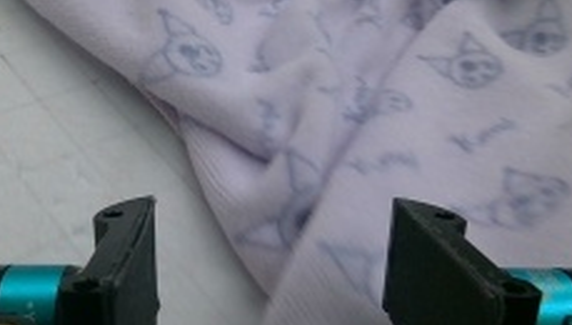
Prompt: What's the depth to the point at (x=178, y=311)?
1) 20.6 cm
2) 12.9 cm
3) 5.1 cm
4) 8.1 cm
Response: 2)

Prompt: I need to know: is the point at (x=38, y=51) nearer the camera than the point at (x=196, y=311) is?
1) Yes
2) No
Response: 2)

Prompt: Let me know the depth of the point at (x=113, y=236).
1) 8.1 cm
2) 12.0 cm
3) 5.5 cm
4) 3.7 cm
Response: 1)

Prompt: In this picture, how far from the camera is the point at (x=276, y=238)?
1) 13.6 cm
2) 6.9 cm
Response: 1)

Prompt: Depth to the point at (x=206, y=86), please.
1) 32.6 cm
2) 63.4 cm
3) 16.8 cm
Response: 3)

